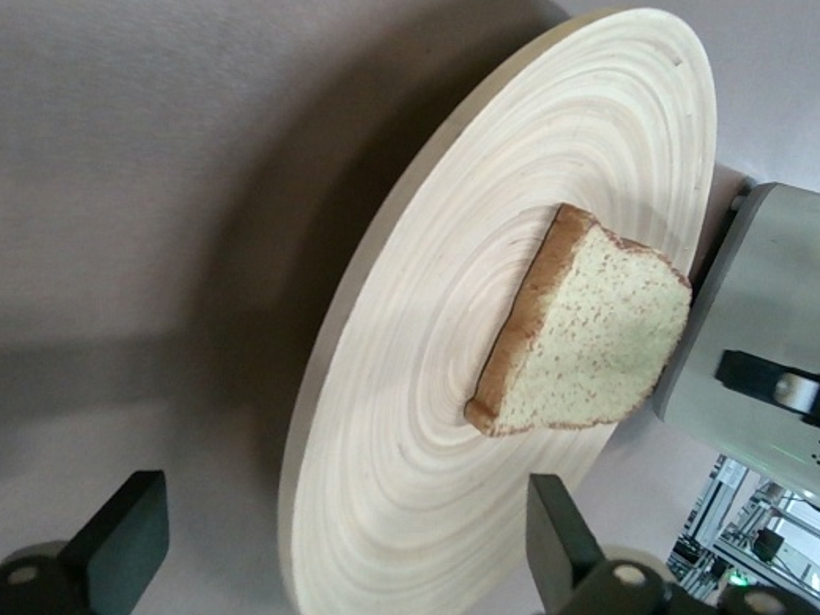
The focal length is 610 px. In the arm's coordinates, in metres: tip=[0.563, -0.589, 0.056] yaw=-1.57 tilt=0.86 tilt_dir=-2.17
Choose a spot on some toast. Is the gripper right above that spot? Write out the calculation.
Toast: at (587, 342)
Going straight down, the gripper lands at: (302, 469)
Offset right in the image ~ 0.182 m
Offset up in the image ~ -0.053 m, ignoring height (the point only appears above the landing spot because of the viewpoint)
Image right, in the arm's axes = (cos(yaw), sin(yaw)) = (cos(-1.57), sin(-1.57)) = (0.001, -1.000)
Image up, in the arm's axes = (-sin(yaw), cos(yaw)) = (1.000, 0.001)
Move = offset right * image right + offset up * image up = 0.182 * (0.001, -1.000) + (-0.053) * (1.000, 0.001) = (-0.053, -0.182) m
New position = tip + move = (0.563, -0.589) + (-0.053, -0.182) = (0.510, -0.771) m
Length of the move = sqrt((-0.053)**2 + (-0.182)**2) = 0.190 m
Lined up (within 0.02 m)? 0.190 >= 0.02, so no
